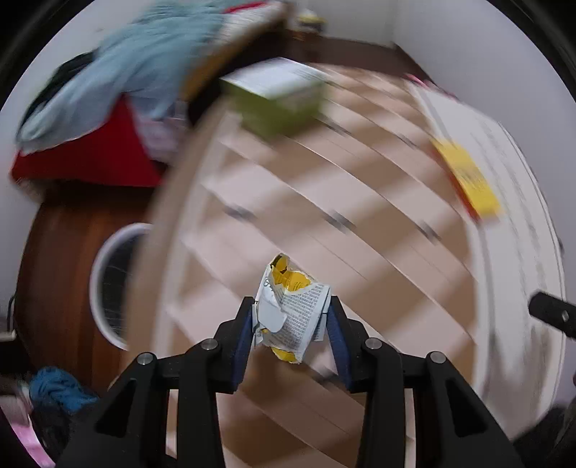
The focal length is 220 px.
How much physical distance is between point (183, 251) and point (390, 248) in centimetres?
16.4

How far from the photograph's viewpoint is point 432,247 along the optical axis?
15.8 cm

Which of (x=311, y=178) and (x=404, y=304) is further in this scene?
(x=311, y=178)

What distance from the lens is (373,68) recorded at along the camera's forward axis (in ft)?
3.748

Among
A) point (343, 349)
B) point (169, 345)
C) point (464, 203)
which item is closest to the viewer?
point (343, 349)

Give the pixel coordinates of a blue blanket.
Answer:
[119, 79]

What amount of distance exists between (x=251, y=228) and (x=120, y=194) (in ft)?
3.075

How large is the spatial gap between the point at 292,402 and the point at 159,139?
0.586 meters

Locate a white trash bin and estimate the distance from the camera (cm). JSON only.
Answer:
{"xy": [112, 284], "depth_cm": 36.3}

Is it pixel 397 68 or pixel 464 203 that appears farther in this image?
pixel 397 68

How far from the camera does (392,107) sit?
235mm

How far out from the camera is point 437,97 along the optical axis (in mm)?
260

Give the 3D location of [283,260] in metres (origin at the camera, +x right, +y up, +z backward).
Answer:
(-0.004, -0.009, -0.129)

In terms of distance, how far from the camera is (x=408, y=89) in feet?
0.860

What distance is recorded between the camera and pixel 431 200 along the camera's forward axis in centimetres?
17.5

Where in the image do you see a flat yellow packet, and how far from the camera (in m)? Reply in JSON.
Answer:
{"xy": [468, 180], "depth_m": 0.170}

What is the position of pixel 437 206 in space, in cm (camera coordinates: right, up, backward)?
(13.9, 3.6, -17.3)

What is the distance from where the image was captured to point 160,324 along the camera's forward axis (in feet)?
0.464

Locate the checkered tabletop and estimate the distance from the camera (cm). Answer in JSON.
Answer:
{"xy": [360, 223], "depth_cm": 16.8}

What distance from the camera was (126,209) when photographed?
27.76 inches

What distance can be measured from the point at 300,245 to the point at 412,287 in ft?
0.300
